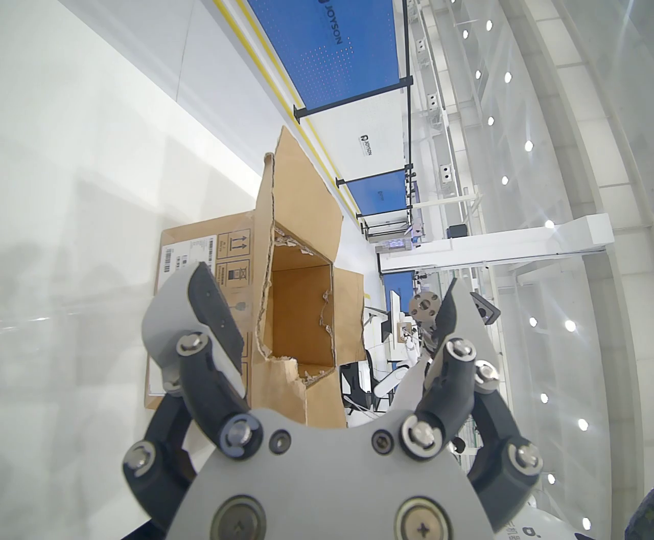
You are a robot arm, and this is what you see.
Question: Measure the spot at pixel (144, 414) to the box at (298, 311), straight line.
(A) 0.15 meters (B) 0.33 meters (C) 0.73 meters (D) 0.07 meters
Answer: (B) 0.33 meters

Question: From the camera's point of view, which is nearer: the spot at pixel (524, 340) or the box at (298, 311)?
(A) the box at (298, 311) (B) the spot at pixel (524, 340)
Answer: (A) the box at (298, 311)

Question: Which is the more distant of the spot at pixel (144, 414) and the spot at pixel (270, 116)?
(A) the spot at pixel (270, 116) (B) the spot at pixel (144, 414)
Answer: (A) the spot at pixel (270, 116)

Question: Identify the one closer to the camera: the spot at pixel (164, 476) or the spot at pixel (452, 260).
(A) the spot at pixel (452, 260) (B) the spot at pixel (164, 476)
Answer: (B) the spot at pixel (164, 476)

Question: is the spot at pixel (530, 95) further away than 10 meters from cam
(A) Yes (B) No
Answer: (B) No

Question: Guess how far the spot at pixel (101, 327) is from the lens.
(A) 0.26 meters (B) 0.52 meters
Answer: (A) 0.26 meters

